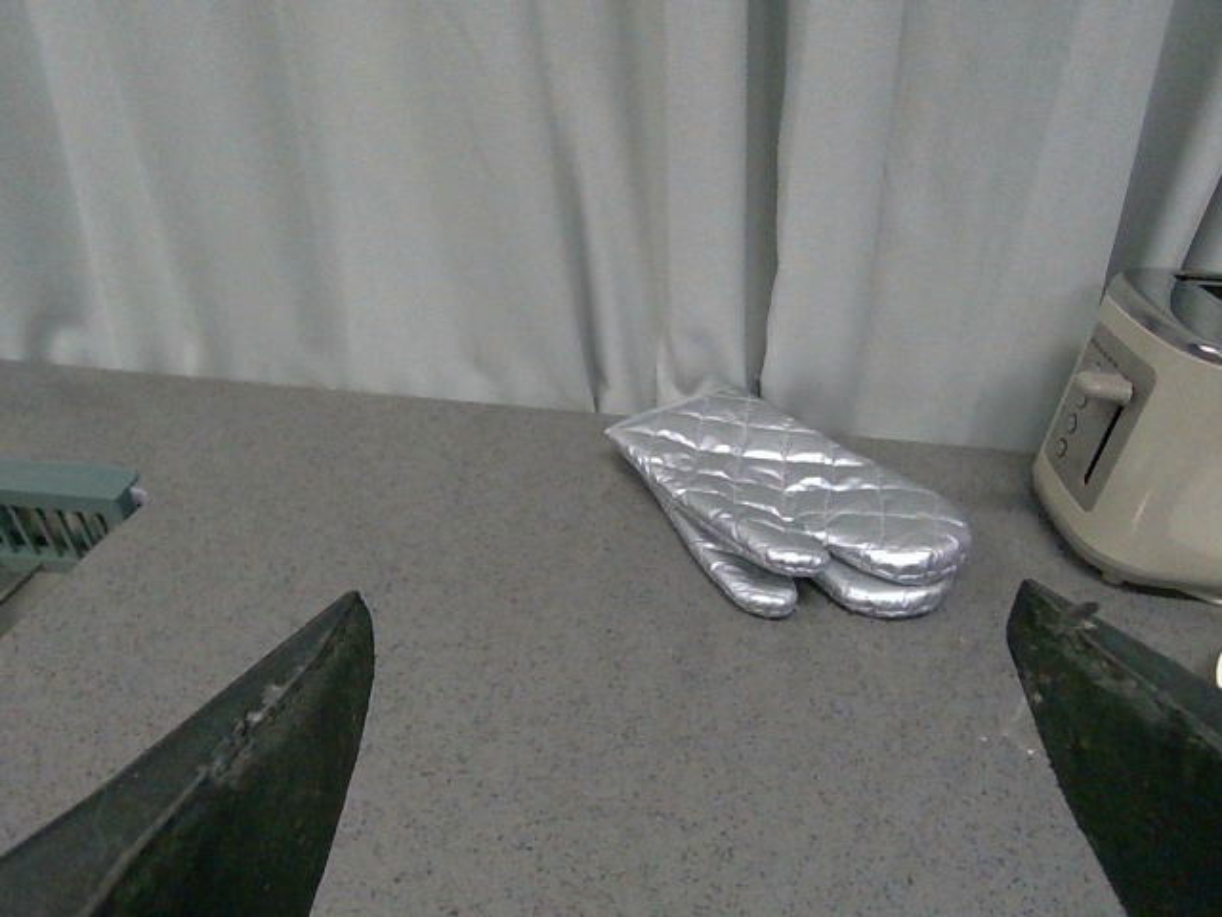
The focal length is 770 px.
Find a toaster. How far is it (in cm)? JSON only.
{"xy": [1131, 453], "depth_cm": 49.4}
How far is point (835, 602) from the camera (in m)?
0.518
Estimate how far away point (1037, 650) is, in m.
0.094
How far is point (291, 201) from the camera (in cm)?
66.1
